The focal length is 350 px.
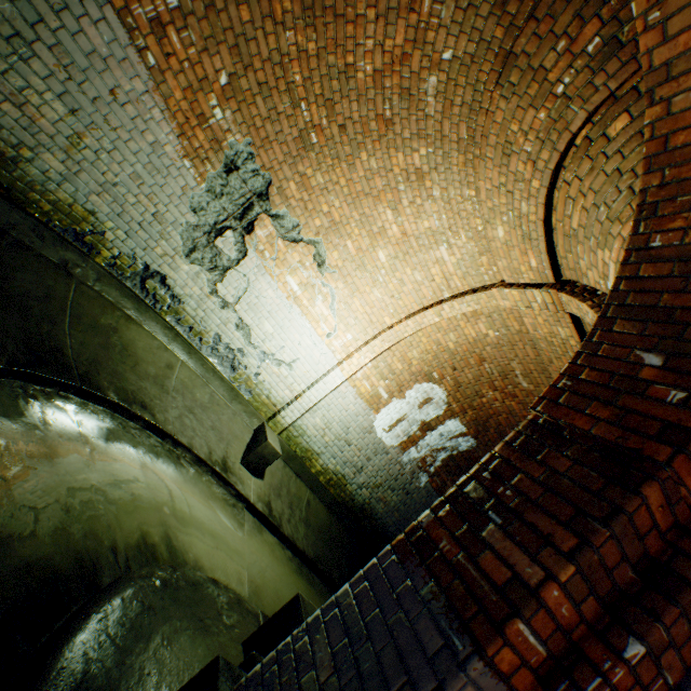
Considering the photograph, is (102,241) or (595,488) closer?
(595,488)

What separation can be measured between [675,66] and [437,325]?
4559 millimetres

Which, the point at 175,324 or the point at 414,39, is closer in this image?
the point at 414,39

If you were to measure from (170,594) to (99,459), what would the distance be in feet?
4.17

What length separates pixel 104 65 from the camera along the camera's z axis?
2.78 meters

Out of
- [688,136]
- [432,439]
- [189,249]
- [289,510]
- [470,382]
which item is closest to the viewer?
[688,136]

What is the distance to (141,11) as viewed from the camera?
2.62m

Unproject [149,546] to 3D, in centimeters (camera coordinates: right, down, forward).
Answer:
(-155, 159, 273)

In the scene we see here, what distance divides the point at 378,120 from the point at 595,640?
15.5 feet

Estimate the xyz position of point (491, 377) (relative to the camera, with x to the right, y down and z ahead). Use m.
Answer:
(2.69, 0.59, 6.36)

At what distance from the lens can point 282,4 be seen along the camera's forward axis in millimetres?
3035

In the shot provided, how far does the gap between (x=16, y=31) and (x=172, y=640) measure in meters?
4.04

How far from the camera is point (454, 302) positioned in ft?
18.2

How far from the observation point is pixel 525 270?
4363 millimetres

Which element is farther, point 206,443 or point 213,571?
point 206,443

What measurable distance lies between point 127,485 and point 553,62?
4866mm

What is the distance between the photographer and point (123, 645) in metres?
1.86

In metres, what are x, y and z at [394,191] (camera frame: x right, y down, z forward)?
(0.69, -2.16, 4.84)

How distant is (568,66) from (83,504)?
478cm

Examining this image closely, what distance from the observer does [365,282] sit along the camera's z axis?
5.89 metres

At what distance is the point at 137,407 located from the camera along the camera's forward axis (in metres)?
3.80

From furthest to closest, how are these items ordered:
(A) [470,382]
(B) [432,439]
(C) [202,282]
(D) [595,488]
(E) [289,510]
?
(B) [432,439] > (A) [470,382] > (E) [289,510] > (C) [202,282] > (D) [595,488]

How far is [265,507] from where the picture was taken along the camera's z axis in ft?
16.3
